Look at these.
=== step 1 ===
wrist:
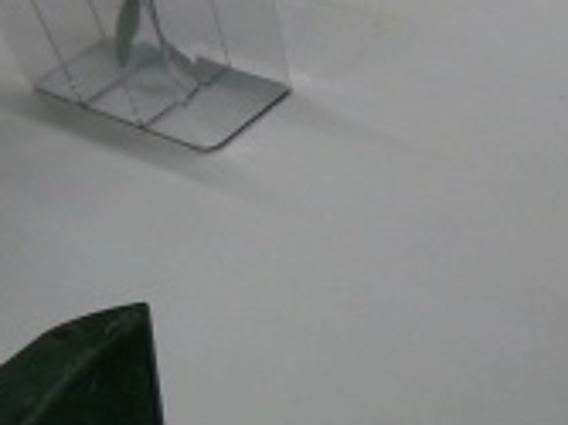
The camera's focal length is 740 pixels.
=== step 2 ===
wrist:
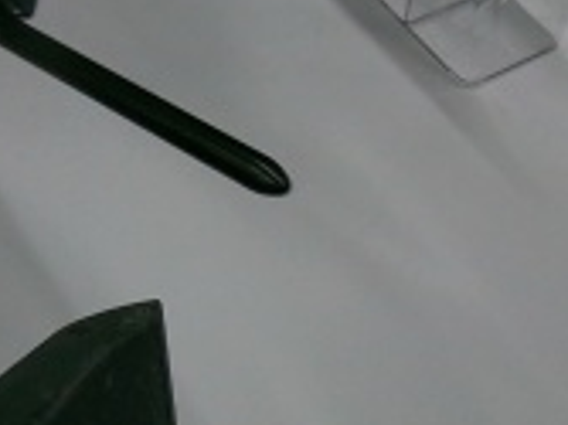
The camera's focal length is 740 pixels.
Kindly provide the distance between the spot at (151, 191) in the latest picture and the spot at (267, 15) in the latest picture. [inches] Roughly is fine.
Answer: 4
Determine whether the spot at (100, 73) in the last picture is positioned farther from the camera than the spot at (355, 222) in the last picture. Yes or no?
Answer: no
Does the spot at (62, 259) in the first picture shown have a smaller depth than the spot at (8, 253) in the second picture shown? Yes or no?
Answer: no
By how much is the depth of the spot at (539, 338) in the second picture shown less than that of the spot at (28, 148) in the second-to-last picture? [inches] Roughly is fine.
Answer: 5
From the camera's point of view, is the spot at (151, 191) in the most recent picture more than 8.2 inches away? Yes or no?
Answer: yes
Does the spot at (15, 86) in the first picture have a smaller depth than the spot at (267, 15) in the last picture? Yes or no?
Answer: no
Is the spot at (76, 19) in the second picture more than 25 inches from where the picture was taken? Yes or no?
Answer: no
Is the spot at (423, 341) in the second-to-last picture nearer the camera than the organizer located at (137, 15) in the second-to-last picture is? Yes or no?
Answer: yes
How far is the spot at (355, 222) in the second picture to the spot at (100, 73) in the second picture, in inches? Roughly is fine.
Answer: 5
